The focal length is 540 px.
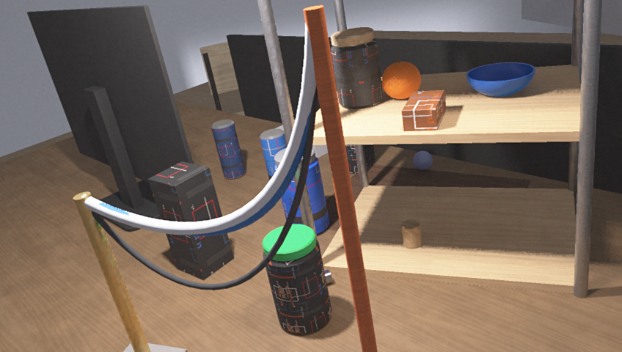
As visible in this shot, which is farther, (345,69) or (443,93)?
(345,69)

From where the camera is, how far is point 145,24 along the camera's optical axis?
0.876m

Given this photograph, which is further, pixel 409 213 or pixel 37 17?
pixel 37 17

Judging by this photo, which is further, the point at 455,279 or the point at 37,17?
the point at 37,17

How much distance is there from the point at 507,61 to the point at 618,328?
82.8 centimetres

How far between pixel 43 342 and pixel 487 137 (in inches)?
28.31

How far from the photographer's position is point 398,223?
95.1 cm

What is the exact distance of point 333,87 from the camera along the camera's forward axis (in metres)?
0.456

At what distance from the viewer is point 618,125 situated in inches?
47.52

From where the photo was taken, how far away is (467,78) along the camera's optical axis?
794 mm

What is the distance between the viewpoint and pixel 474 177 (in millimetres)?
1084

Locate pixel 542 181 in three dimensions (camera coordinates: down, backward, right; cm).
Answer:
(1.0, -102.3, 43.5)

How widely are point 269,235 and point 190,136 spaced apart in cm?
95.6

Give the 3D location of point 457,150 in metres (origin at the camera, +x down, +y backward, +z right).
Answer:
(-0.073, -1.566, 0.421)

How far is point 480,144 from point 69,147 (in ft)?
4.126

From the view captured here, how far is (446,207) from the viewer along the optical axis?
97.0 centimetres

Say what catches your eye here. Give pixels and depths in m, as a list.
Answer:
- can (228,149): 1.246 m
- bowl (499,75): 0.834 m
- box (424,111): 0.707 m

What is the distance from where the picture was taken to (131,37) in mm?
930
